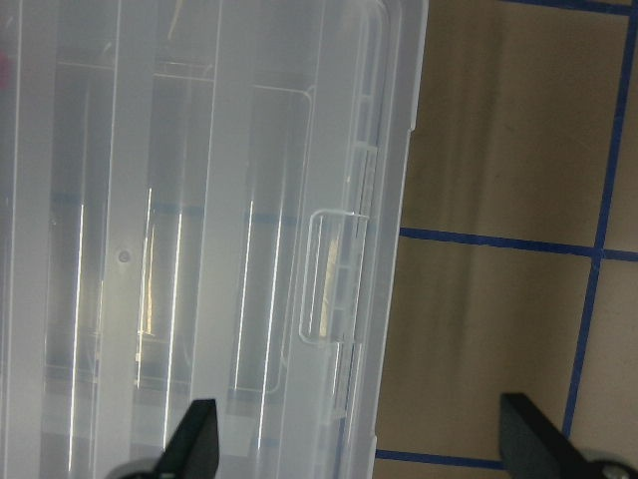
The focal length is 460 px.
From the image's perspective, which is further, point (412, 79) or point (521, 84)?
point (521, 84)

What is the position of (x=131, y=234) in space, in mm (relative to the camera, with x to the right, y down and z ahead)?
(-191, -6, 465)

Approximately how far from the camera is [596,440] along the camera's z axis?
492 millimetres

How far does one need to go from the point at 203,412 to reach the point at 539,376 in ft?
1.466

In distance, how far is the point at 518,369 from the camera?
0.483 meters

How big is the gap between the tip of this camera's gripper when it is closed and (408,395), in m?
0.351

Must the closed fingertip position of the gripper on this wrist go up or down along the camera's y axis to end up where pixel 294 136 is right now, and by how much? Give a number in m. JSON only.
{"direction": "up", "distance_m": 0.158}

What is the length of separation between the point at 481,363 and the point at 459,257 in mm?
114

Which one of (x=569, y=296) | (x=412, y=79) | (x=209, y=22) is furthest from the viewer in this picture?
(x=569, y=296)

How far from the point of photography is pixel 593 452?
19.39 inches

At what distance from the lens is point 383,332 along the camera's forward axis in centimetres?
28.9

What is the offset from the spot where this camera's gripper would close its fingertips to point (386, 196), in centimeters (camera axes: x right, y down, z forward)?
(2.8, -8.4, 12.0)

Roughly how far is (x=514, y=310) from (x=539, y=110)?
0.202 meters

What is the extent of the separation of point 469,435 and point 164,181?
0.410 metres

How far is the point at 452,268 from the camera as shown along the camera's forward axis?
0.471 meters

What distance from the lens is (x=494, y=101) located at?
1.485ft

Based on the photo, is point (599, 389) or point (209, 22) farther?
point (599, 389)

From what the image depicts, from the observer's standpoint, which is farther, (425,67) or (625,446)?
(625,446)

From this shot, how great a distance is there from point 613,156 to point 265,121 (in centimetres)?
34.6

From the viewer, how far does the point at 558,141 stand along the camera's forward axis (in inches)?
18.00

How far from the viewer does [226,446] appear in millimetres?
490

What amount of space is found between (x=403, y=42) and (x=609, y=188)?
0.307 m

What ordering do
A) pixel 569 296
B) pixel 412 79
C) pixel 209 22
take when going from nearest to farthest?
pixel 412 79
pixel 209 22
pixel 569 296

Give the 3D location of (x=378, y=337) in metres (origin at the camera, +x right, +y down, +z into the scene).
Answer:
(0.036, 0.061, 0.290)

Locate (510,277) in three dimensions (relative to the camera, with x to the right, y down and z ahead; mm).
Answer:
(193, 39, 472)

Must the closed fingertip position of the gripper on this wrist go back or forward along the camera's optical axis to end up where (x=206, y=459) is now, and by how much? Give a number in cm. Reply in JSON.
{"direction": "back", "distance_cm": 2.8}

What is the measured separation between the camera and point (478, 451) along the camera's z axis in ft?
1.617
